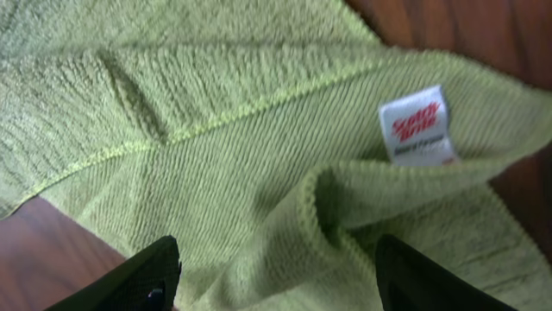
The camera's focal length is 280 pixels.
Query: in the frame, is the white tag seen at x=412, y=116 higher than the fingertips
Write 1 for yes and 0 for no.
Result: 1
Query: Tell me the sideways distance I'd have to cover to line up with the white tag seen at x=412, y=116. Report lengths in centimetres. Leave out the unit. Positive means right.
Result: 4.9
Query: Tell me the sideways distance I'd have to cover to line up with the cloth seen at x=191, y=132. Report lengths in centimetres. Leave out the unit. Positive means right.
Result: -3.4
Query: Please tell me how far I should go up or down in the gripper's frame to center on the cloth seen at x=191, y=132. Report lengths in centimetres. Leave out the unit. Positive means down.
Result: -3.2
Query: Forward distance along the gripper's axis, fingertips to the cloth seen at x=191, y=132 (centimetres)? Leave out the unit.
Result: 3.6
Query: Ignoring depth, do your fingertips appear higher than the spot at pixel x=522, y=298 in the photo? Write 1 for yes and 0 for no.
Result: 1
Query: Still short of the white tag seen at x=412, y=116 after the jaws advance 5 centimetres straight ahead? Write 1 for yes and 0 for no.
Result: 0
